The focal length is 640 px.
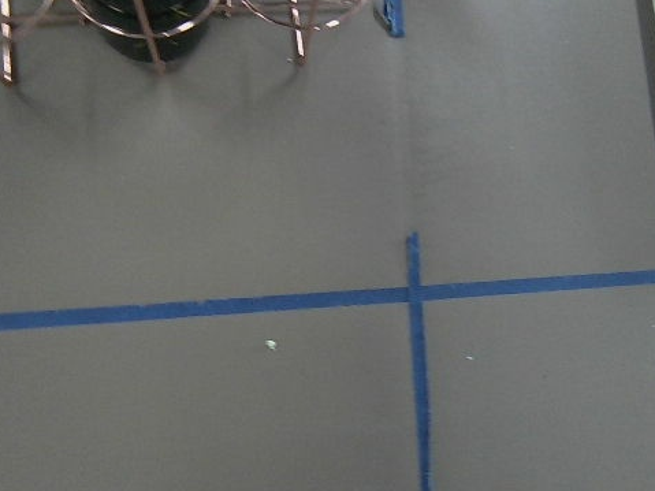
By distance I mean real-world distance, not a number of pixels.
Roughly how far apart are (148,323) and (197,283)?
0.118 feet

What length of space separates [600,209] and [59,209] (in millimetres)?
352

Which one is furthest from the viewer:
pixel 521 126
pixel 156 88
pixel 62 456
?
pixel 521 126

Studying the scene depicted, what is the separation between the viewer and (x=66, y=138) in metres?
0.39

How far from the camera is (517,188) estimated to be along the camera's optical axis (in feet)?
1.40

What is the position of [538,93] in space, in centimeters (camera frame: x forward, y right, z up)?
(43.8, 14.9, 10.7)

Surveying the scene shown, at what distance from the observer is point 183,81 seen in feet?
1.32

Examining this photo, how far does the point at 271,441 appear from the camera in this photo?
38.4cm

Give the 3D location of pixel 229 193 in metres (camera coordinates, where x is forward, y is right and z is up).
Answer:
(0.398, -0.061, 0.032)

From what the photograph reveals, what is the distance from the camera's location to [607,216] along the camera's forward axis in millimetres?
435

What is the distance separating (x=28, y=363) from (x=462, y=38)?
0.34 meters

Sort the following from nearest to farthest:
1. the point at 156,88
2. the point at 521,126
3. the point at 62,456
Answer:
1. the point at 62,456
2. the point at 156,88
3. the point at 521,126

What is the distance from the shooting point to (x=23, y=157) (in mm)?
382

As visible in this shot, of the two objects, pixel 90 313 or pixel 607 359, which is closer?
pixel 90 313

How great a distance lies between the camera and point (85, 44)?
1.297ft

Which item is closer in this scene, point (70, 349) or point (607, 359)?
point (70, 349)

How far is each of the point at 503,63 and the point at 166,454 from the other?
334mm

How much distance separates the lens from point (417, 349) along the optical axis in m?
0.40

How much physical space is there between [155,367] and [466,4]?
31.7 centimetres

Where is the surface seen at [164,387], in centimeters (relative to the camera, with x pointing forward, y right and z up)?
(37.9, -9.4, -8.2)

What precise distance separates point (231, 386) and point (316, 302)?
7.0 centimetres

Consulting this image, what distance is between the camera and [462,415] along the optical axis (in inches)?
15.87
